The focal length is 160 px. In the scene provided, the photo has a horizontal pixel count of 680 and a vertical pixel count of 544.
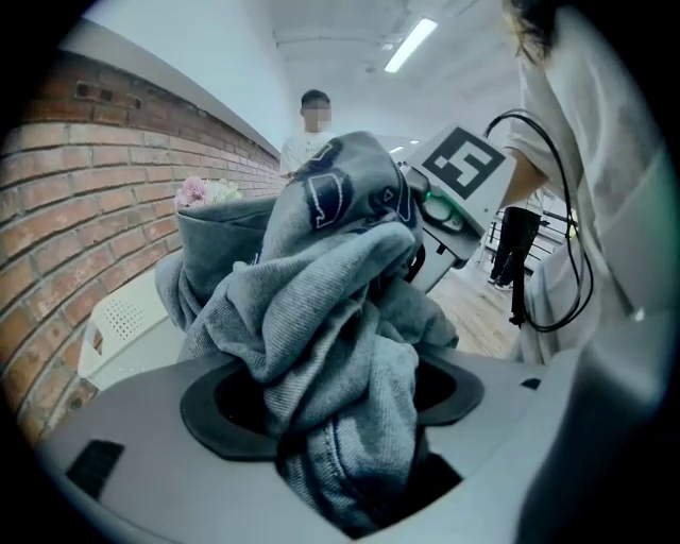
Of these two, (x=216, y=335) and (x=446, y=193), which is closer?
(x=216, y=335)

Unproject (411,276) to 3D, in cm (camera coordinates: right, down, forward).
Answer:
(6.7, 0.8, 13.8)

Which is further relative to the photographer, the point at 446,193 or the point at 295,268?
the point at 446,193

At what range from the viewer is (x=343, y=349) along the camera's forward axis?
0.084m

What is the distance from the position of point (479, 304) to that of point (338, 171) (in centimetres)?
199.6

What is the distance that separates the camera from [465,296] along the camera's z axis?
58.29 inches

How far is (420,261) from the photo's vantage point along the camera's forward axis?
0.136m

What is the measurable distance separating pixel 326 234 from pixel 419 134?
14.041ft

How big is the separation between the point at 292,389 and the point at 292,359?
0.60 inches

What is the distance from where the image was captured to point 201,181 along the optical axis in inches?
13.45

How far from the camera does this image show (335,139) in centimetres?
10.0

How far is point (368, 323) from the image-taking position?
0.310 ft

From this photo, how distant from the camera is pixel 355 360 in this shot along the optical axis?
7.8cm

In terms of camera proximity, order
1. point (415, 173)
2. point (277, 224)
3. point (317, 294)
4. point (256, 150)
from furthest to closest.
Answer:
point (256, 150) → point (415, 173) → point (277, 224) → point (317, 294)

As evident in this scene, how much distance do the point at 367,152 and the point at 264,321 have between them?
0.131 m

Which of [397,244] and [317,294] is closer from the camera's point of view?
[317,294]

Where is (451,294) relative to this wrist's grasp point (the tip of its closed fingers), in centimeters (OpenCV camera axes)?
(123.5, 24.8, 143.1)

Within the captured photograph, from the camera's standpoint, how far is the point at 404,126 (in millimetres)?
2563

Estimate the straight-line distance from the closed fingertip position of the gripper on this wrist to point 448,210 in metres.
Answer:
0.134

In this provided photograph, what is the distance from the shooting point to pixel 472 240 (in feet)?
0.369

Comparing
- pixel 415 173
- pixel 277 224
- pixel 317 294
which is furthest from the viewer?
pixel 415 173

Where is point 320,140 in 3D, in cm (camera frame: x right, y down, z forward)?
(-11.8, -82.8, 87.6)

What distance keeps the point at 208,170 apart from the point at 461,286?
246.7 cm

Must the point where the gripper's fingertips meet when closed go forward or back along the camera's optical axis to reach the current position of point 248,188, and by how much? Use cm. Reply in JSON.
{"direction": "forward", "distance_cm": 86.7}

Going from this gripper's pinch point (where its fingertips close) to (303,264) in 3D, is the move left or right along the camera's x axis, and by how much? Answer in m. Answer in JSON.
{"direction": "left", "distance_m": 0.027}

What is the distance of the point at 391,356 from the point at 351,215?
91 mm

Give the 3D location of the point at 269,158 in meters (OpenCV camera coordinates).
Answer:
(-0.718, -1.132, 1.394)
